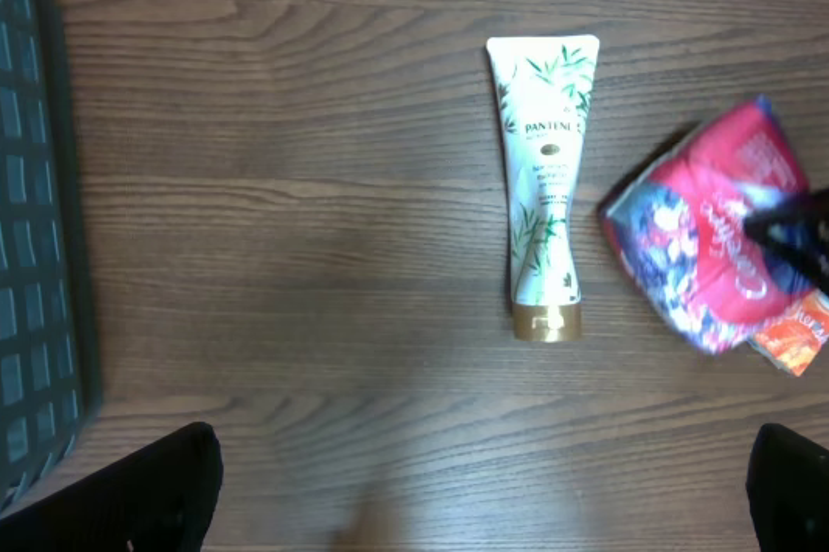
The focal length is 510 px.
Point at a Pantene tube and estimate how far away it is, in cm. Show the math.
Position in the image: (544, 65)
Endpoints: (543, 37), (543, 340)
Size in the image = 340 - 37 = 303 px
Actual size ≈ 20.9 cm
Distance from the camera = focal length × actual size / size in the image = 510 × 20.9 / 303 = 35.2 cm
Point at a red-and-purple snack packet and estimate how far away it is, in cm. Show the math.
Position in the image: (719, 287)
Endpoints: (643, 287), (806, 179)
Size in the image = √((806 - 643)² + (287 - 179)²) = 196 px
Actual size ≈ 12.4 cm
Distance from the camera = focal length × actual size / size in the image = 510 × 12.4 / 196 = 32.3 cm
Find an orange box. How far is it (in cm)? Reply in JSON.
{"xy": [792, 340], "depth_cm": 36.0}
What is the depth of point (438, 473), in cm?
39.6
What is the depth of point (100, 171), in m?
0.354
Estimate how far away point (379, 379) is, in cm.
38.5
